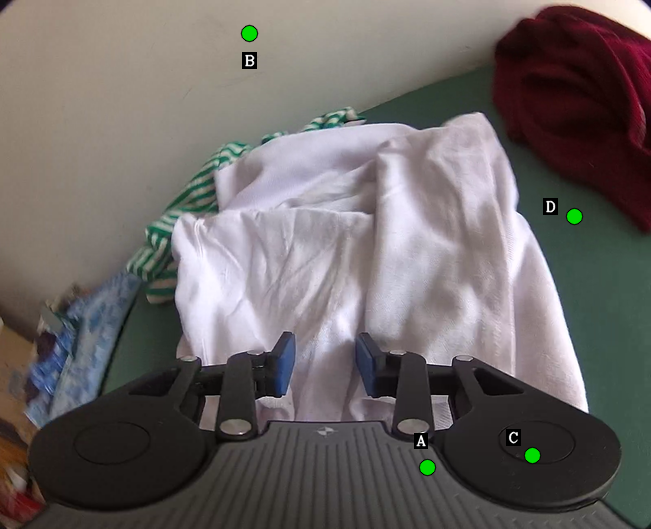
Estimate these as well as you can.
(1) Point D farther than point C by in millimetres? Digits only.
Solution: 129
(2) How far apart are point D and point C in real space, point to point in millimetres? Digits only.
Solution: 208
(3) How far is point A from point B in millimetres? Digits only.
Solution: 449
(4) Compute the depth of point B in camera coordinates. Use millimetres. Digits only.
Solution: 301
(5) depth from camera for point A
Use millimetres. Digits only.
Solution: 44
